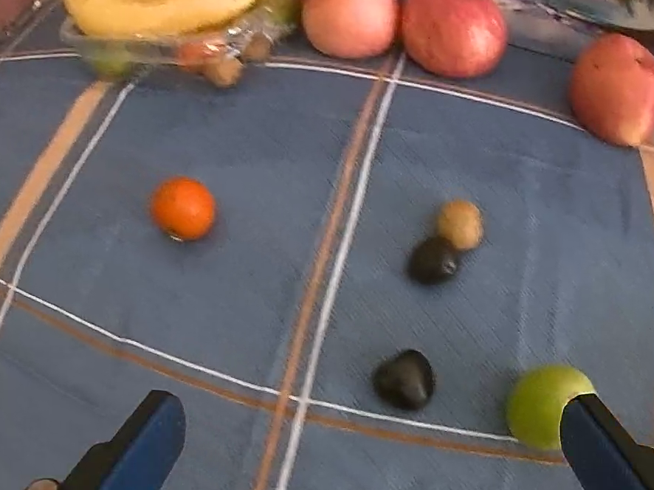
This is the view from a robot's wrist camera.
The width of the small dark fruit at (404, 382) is 2.6 centimeters.
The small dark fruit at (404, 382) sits 19.7 centimeters from the camera.
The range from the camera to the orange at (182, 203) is 22.4 centimeters.
